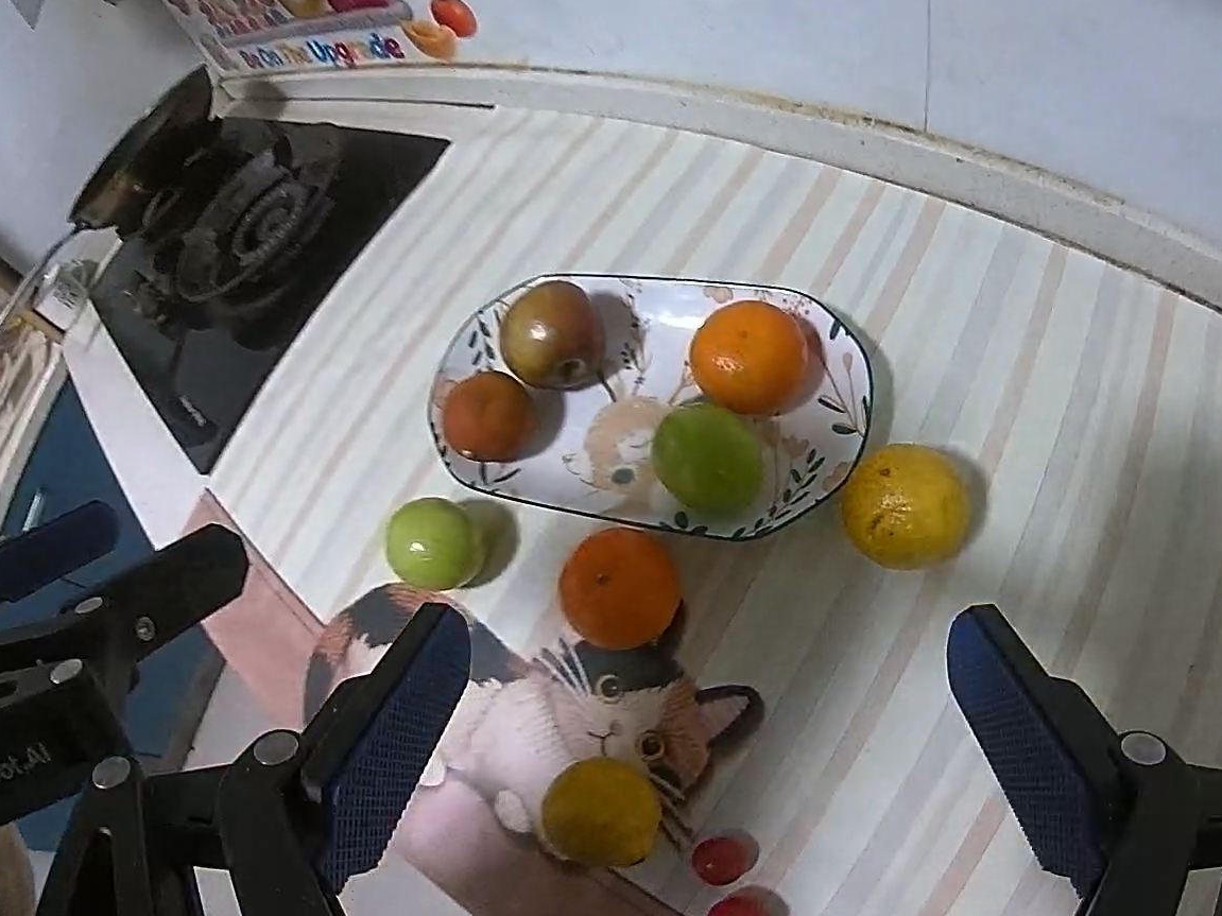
Where would you grab the lemon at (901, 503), its left or right side, to pull it out toward the nearest side edge of the image?
right
Which border of the image, right or left, is nearer to the lemon?
right
